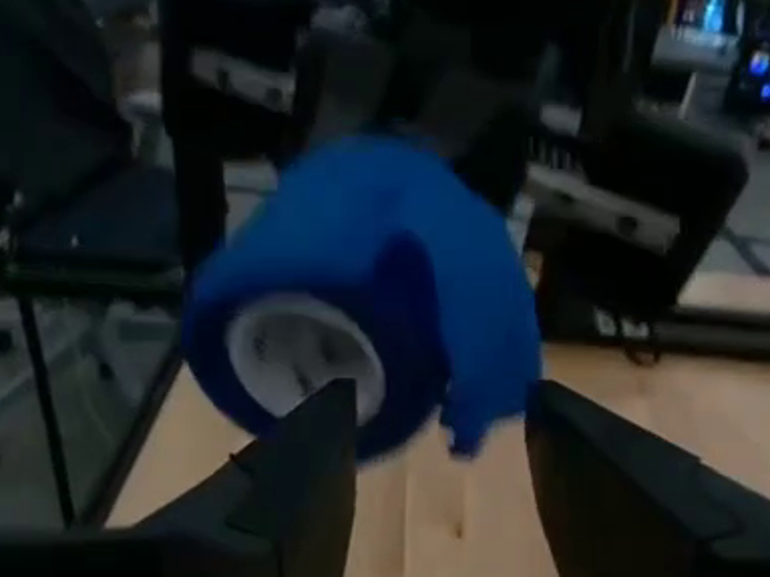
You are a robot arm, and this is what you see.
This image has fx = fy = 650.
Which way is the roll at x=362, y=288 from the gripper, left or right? From what I can see, left.
